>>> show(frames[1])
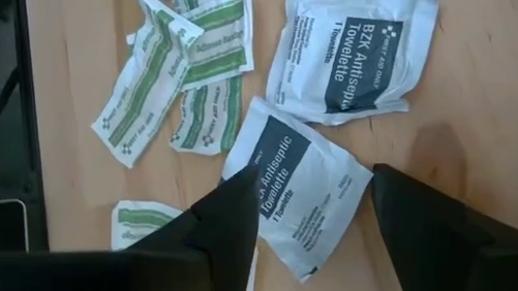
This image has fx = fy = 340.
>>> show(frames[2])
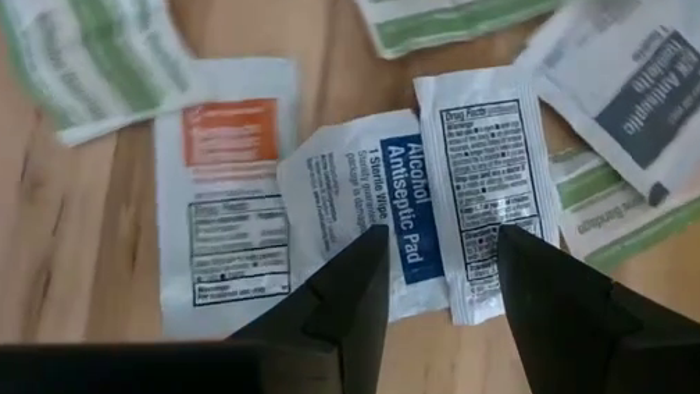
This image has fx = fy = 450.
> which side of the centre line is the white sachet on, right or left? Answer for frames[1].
Right
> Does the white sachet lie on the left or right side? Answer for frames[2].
Right
